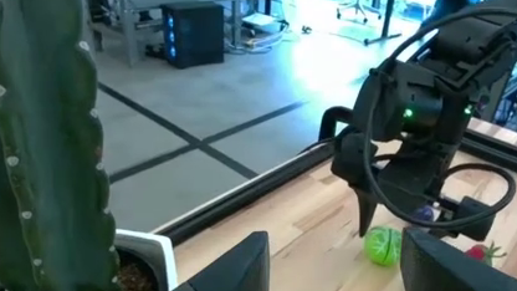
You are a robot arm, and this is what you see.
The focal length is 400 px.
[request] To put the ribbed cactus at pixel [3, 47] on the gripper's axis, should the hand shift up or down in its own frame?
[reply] Up
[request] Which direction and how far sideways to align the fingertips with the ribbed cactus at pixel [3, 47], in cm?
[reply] Left 12.7 cm
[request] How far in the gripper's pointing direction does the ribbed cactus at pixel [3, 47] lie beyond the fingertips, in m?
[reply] 0.069 m
